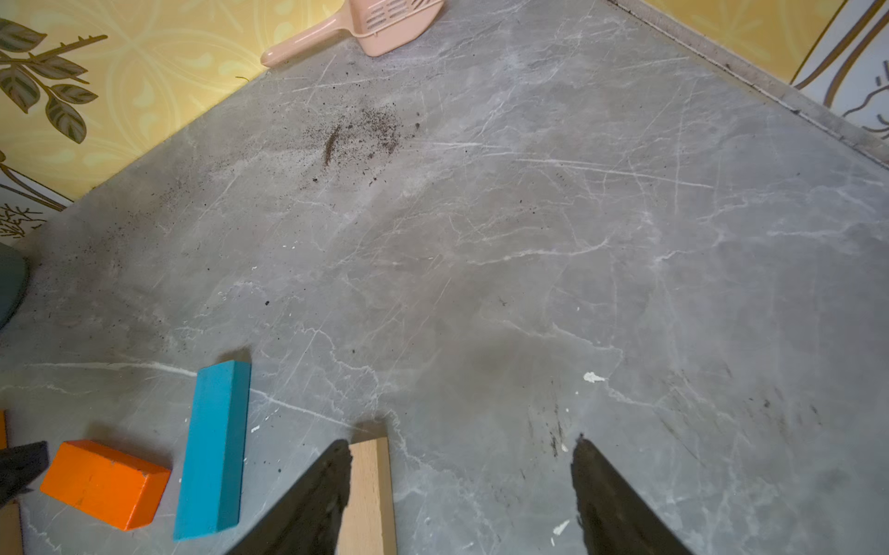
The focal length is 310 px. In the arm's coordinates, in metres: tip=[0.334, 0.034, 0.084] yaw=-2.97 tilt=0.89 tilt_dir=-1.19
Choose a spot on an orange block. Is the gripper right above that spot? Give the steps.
Orange block: at (97, 478)
Where the gripper would land: (494, 443)
Gap right in the picture ≈ -0.259 m
Gap up in the picture ≈ -0.024 m
Picture right, in the arm's axes = (cos(yaw), sin(yaw)) = (cos(-2.97), sin(-2.97)) = (-0.985, -0.171)
Picture up, in the arm's axes = (-sin(yaw), cos(yaw)) = (0.171, -0.985)
Move = gap right × picture right + gap up × picture up = -0.259 × (-0.985, -0.171) + (-0.024) × (0.171, -0.985) = (0.251, 0.068) m
Target = tip + move = (0.334, 0.034) + (0.251, 0.068) = (0.585, 0.102) m
Distance to move = √(0.251² + 0.068²) = 0.260 m
Lined up (within 0.02 m)? 0.260 ≥ 0.02, so no
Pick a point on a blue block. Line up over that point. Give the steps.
Blue block: at (208, 511)
Where the gripper would land: (494, 443)
Gap right in the picture ≈ -0.163 m
Gap up in the picture ≈ -0.036 m
Picture right, in the arm's axes = (cos(yaw), sin(yaw)) = (cos(-2.97), sin(-2.97)) = (-0.985, -0.171)
Picture up, in the arm's axes = (-sin(yaw), cos(yaw)) = (0.171, -0.985)
Move = gap right × picture right + gap up × picture up = -0.163 × (-0.985, -0.171) + (-0.036) × (0.171, -0.985) = (0.154, 0.063) m
Target = tip + move = (0.334, 0.034) + (0.154, 0.063) = (0.488, 0.097) m
Distance to move = √(0.154² + 0.063²) = 0.166 m
Lined up before moving (within 0.02 m)? 0.166 ≥ 0.02, so no
